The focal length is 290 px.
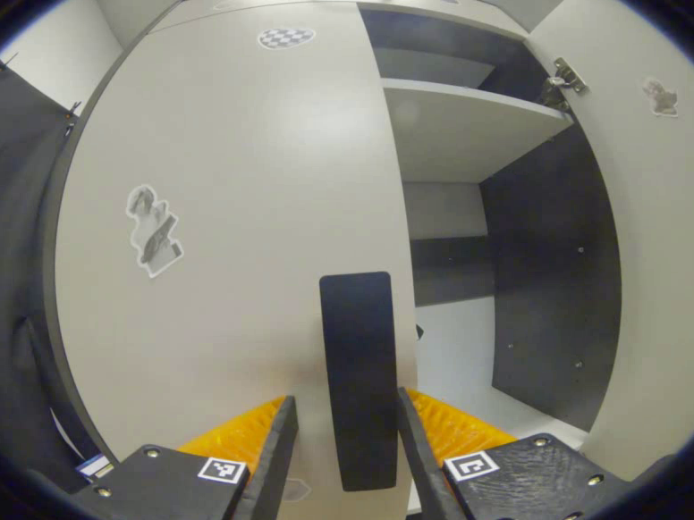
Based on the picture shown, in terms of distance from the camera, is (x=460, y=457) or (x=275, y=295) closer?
(x=460, y=457)

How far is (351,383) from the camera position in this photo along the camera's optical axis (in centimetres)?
12.2

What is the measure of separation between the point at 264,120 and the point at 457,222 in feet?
1.258

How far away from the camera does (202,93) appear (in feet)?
0.538

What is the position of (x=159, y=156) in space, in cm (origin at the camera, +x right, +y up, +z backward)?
(-13.0, 8.1, -15.6)

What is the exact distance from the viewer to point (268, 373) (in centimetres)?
14.6

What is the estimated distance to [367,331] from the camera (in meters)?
0.118

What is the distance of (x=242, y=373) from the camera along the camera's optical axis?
0.145m

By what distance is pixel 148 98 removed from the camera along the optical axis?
0.161 metres

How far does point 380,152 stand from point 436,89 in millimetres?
126

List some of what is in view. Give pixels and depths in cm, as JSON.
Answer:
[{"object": "shelves", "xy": [467, 125], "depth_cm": 26.9}]

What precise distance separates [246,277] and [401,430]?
124 millimetres

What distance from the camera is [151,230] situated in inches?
5.91

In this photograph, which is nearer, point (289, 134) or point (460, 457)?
point (460, 457)

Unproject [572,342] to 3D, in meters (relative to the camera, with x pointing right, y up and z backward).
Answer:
(0.281, -0.117, -0.259)

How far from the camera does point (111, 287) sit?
144 millimetres

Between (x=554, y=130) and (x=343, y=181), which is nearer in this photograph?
(x=343, y=181)

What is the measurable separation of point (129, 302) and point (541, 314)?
455 mm
